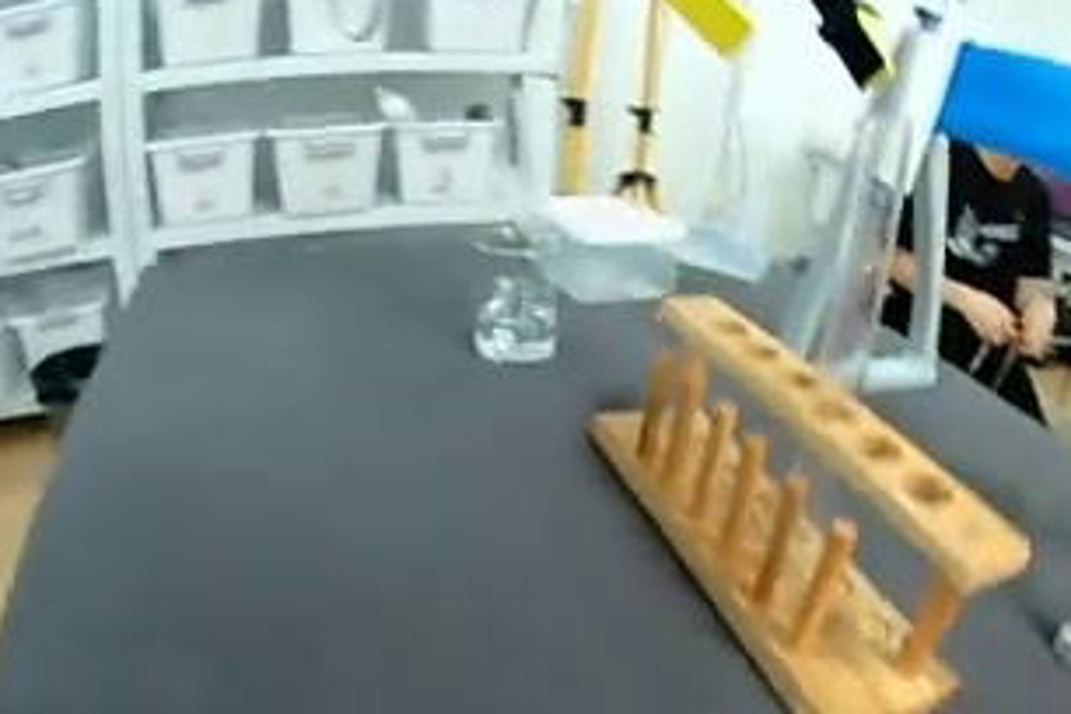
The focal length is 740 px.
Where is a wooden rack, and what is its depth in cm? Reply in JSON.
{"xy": [855, 666], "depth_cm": 27.0}
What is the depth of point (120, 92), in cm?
139.0
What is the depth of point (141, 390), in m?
0.446
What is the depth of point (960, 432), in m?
0.481
